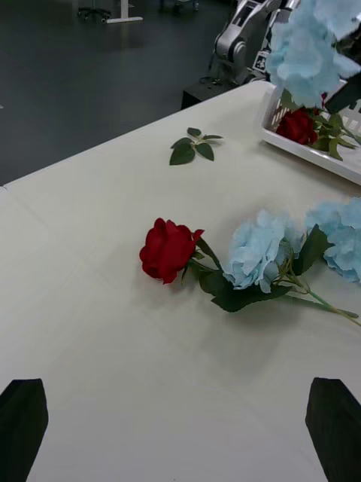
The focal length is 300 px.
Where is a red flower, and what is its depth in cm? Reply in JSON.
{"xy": [165, 250], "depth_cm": 36.7}
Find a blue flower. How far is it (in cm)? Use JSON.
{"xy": [252, 253], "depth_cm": 34.3}
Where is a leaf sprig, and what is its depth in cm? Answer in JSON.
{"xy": [184, 149], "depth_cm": 62.1}
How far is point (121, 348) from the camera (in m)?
0.34
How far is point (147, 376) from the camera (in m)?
0.32
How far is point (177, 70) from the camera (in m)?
3.08
